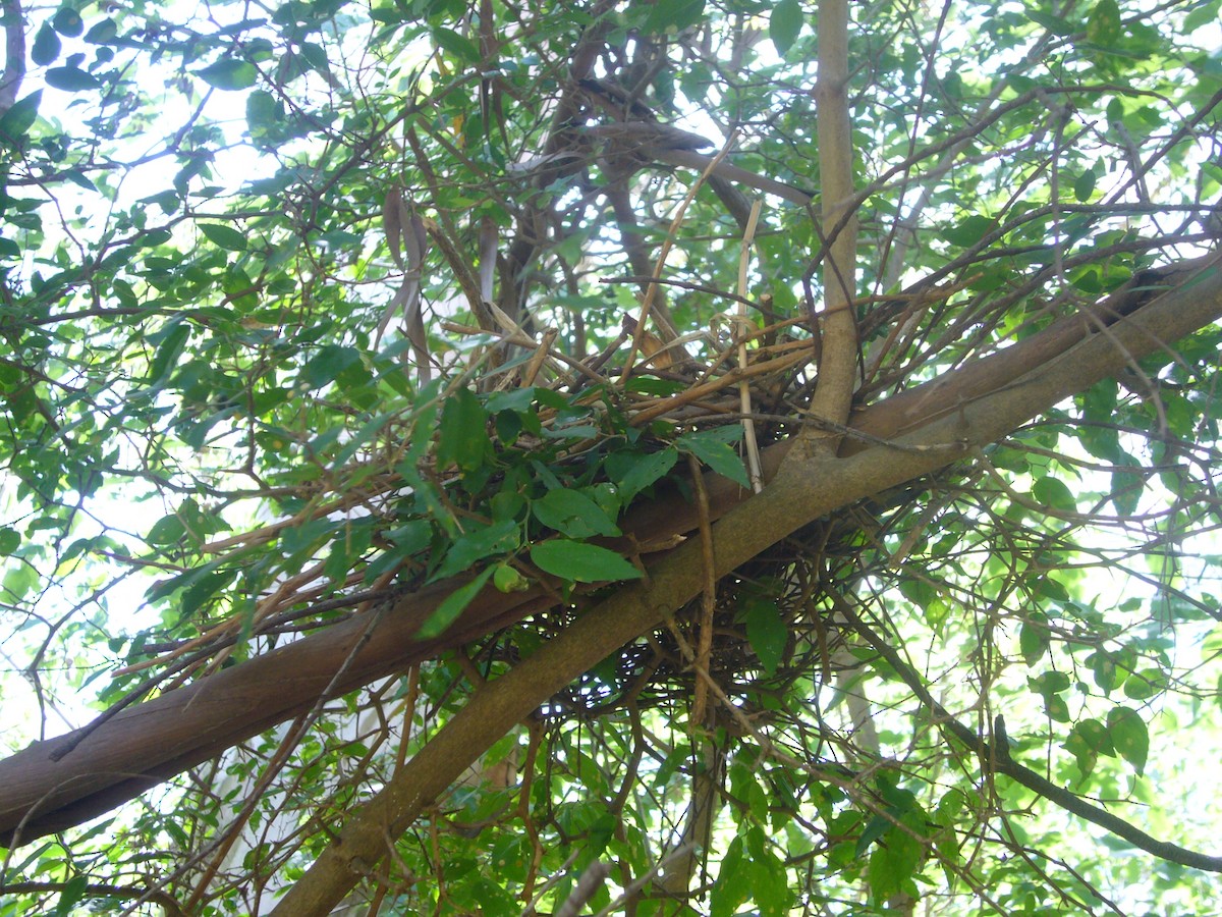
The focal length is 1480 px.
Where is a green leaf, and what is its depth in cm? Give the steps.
Pixel: (581, 561)
Edge pixels: (531, 551), (641, 573)
Span in pixels = √((641 − 531)² + (573 − 551)²) = 112 px
True span ≈ 6.1 cm
Distance = focal length × true span ÷ span in pixels = 1480 × 6.1 ÷ 112 = 80.6 cm
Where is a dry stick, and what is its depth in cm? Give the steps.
Pixel: (741, 355)
Edge pixels: (752, 203), (752, 489)
Span in pixels = 489 − 203 = 286 px
True span ≈ 18.2 cm
Distance = focal length × true span ÷ span in pixels = 1480 × 18.2 ÷ 286 = 94.2 cm
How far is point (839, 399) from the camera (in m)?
0.964
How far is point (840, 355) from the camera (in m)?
0.977
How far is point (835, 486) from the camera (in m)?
0.927
